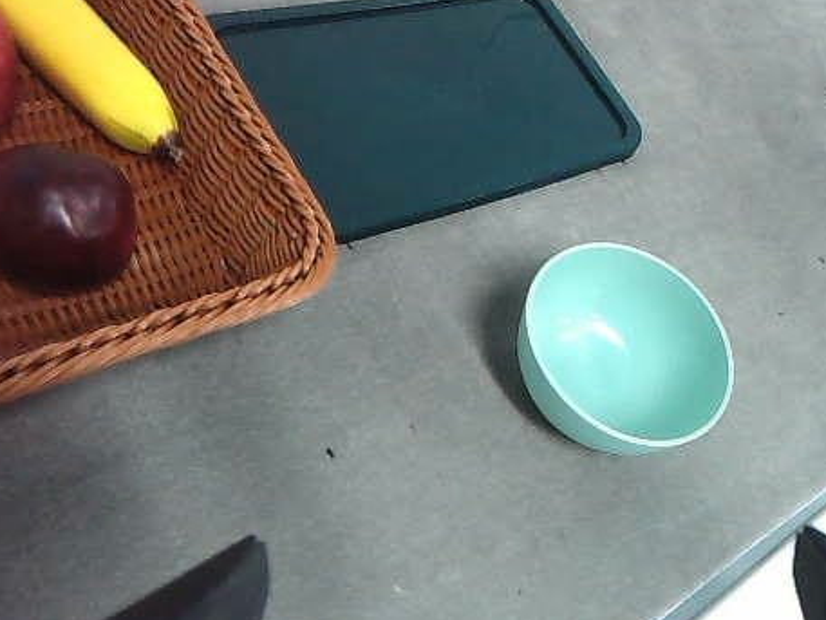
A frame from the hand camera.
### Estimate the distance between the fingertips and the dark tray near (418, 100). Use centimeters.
44.7 centimeters

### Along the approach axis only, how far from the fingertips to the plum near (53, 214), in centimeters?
21.7 centimeters

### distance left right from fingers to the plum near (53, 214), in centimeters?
18.9 centimeters to the left

